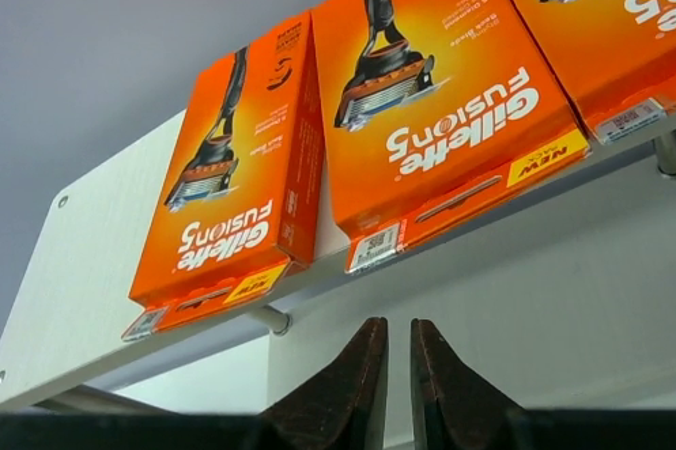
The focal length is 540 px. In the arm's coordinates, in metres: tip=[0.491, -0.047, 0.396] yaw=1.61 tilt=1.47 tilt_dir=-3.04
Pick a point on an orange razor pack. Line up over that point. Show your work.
Orange razor pack: at (649, 19)
Going straight down, the gripper lands at: (430, 349)
Gap right in the image ~ 0.090 m
Gap up in the image ~ 0.100 m
Image right, in the arm's axes = (cos(yaw), sin(yaw)) = (cos(1.61), sin(1.61)) = (-0.039, 0.999)
Image up, in the arm's axes = (-sin(yaw), cos(yaw)) = (-0.999, -0.039)
Move = gap right * image right + gap up * image up = 0.090 * (-0.039, 0.999) + 0.100 * (-0.999, -0.039) = (-0.103, 0.086) m
New position = tip + move = (0.491, -0.047) + (-0.103, 0.086) = (0.388, 0.039) m
Distance to move = sqrt((-0.103)**2 + 0.086**2) = 0.134 m
Lined up before the move (within 0.02 m)? 0.134 >= 0.02, so no
